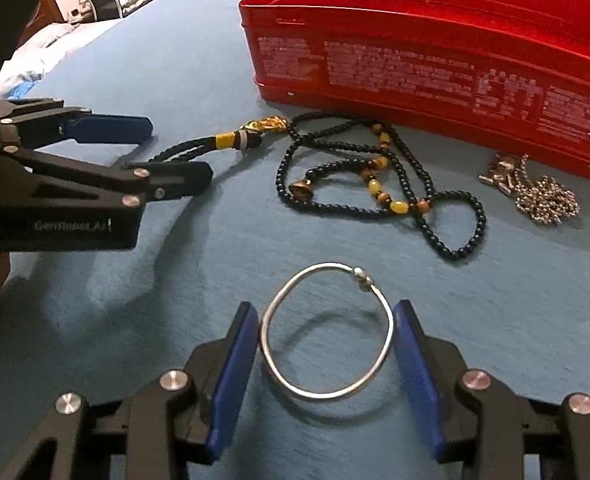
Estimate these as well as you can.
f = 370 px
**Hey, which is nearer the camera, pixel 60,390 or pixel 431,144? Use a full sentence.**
Depth-wise, of pixel 60,390 and pixel 431,144, the nearer is pixel 60,390.

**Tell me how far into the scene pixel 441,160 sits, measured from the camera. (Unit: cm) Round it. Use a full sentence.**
Pixel 441,160 appears at a camera distance of 18 centimetres.

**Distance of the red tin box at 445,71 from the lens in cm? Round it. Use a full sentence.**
Judging by eye, the red tin box at 445,71 is 16 centimetres from the camera.

